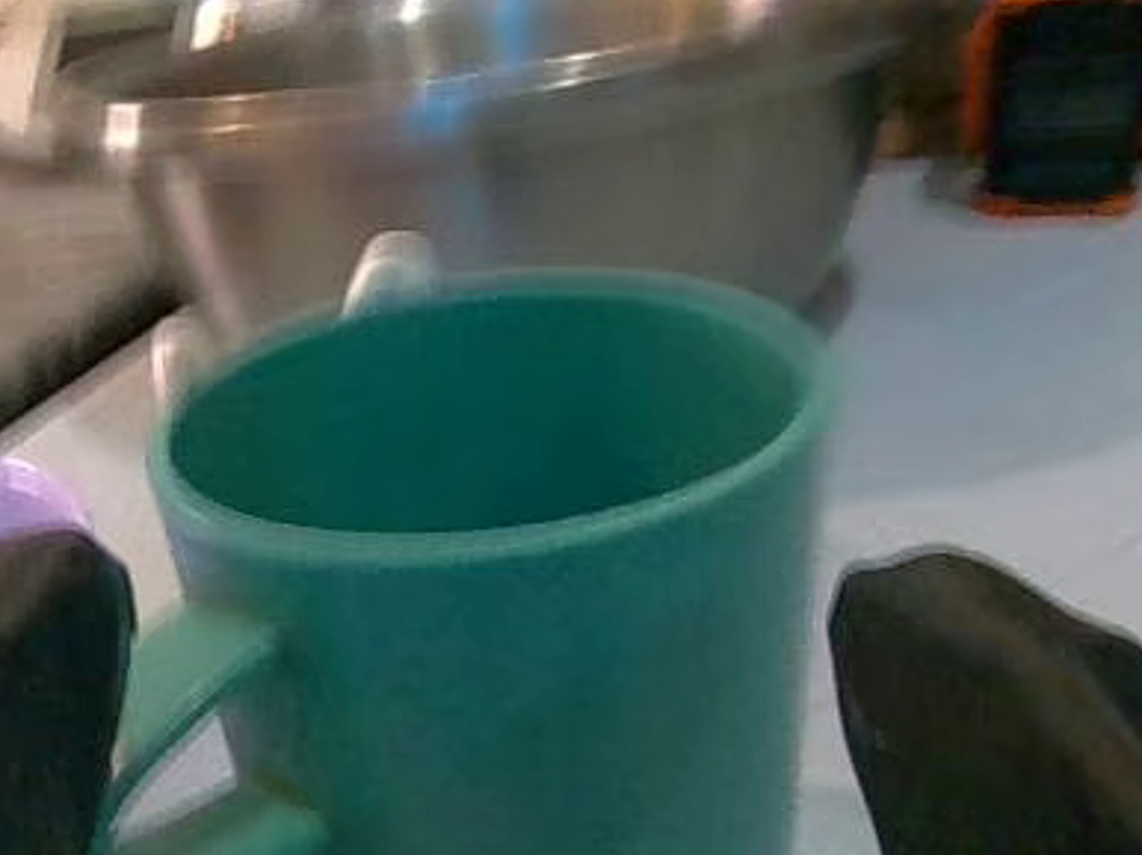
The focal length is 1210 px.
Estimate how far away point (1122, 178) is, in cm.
41.5
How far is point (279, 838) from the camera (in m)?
0.133
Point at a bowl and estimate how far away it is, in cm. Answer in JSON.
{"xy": [622, 87], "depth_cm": 25.9}
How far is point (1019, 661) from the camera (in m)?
0.075
